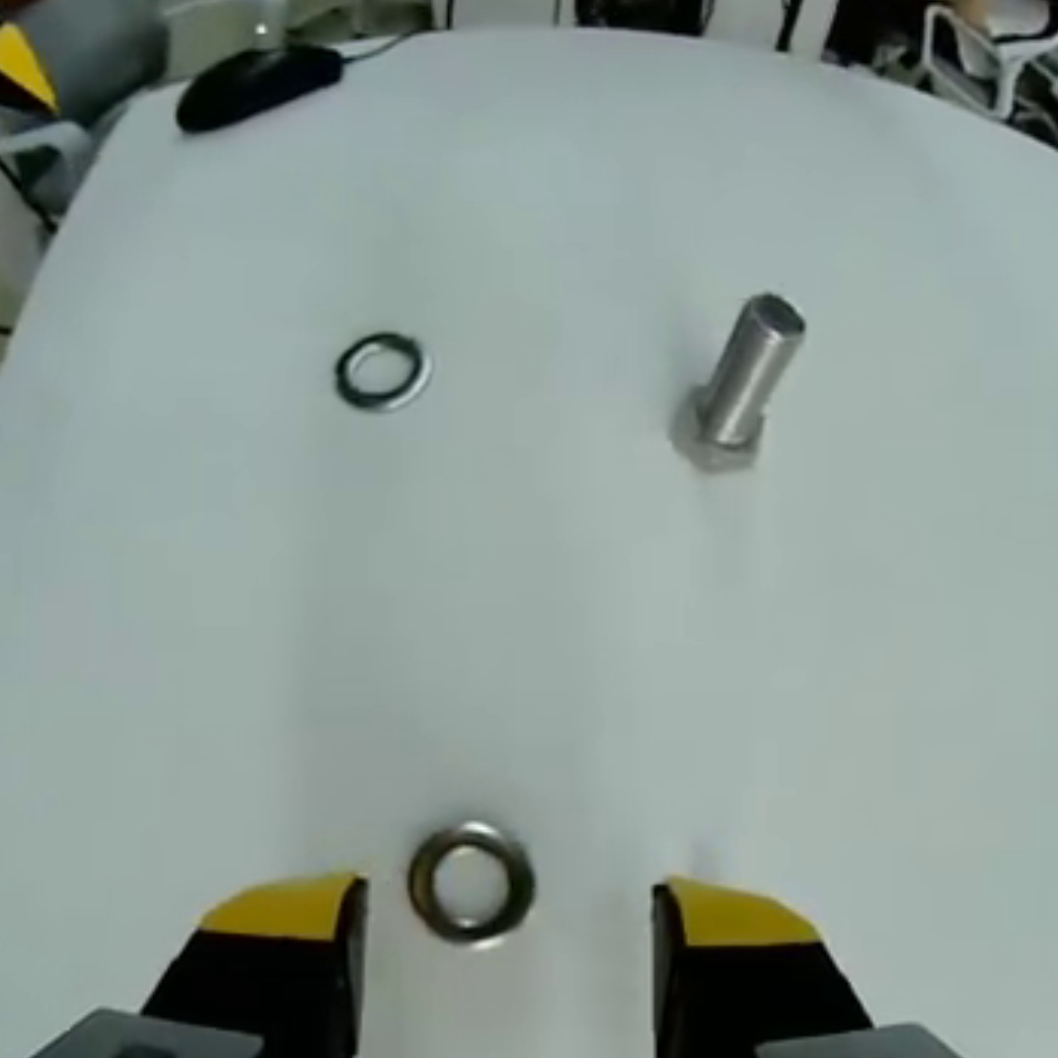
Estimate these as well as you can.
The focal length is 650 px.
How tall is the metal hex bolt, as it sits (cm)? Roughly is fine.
Its top is 7 cm up.
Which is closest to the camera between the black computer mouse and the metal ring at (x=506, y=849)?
The nearer one is the metal ring.
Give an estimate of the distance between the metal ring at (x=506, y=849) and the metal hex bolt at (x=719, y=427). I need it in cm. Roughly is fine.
They're about 14 cm apart.
